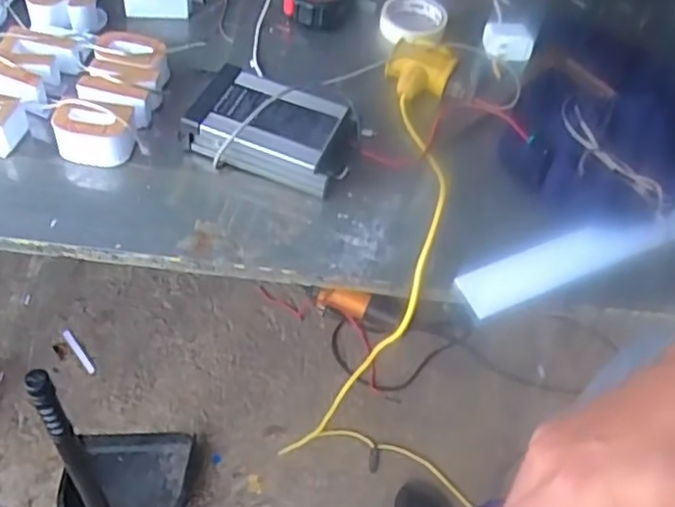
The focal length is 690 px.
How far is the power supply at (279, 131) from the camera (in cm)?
78.8
